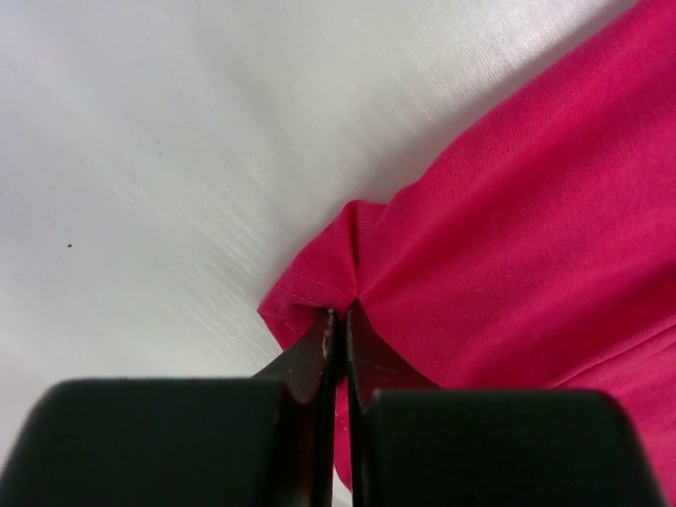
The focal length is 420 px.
Depth comparison of the point at [281, 164] and the point at [426, 332]: the farther is the point at [426, 332].
Looking through the camera, the point at [323, 56] is about 4 inches away.
Measured point to point, the point at [391, 222] and the point at [426, 332] are 2 inches apart.
Along the camera's viewing axis, the point at [549, 172] is 5 inches out.
The distance from the camera to the point at [391, 222] is 5 inches.
Looking through the camera, the point at [606, 64] is about 4 inches away.
Looking through the camera, the point at [576, 71] is about 4 inches away.
The point at [323, 56] and the point at [606, 64] sit about 3 inches from each other.
